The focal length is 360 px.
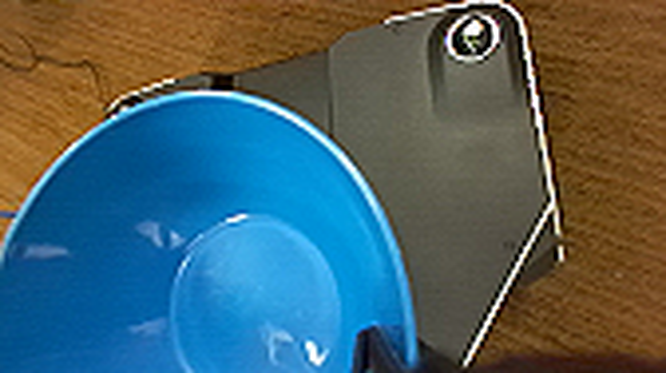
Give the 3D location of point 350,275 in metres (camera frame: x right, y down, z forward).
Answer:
(0.008, 0.038, 0.152)

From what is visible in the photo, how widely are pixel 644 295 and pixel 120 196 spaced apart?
2.002 feet

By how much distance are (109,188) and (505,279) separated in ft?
1.140

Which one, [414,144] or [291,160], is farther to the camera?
[414,144]

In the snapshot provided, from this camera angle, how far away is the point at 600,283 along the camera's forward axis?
1.618 feet

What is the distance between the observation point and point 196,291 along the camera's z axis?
0.175 metres

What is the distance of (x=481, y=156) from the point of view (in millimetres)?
392

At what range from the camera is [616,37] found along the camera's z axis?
1.622 ft

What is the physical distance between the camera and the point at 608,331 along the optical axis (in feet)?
1.626

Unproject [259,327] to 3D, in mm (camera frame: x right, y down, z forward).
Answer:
(-33, 64, 163)

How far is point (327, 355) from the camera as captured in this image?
0.157 meters

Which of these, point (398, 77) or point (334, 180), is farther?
point (398, 77)

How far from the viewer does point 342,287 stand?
15.8 cm

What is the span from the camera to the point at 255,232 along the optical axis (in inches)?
6.96

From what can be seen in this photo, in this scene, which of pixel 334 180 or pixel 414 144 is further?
pixel 414 144

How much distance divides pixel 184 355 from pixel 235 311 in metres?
0.033

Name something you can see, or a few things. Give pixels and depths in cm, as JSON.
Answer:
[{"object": "bright blue bowl", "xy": [200, 259], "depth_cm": 17.9}]
